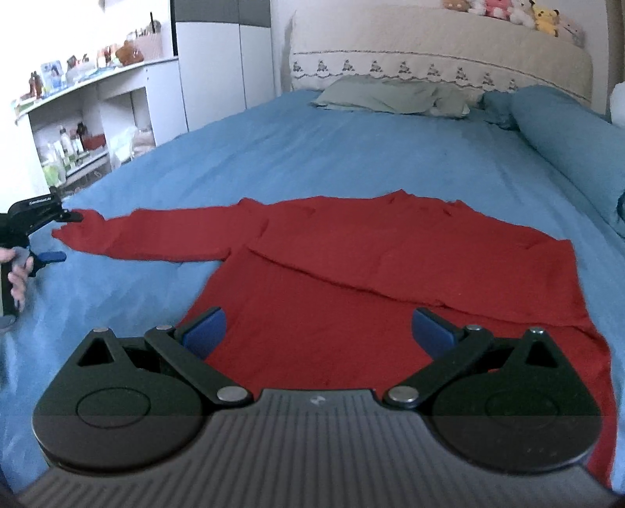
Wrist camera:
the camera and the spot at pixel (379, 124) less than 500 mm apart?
No.
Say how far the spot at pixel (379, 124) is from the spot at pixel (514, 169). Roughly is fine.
542 mm.
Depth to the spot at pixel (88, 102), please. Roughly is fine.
918 mm.
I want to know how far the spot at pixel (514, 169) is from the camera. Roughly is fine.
684 mm.
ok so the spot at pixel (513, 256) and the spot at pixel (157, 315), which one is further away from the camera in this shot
The spot at pixel (513, 256).
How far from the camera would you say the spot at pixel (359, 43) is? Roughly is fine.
1310 mm.
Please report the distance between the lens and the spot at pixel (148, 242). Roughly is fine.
409 mm.
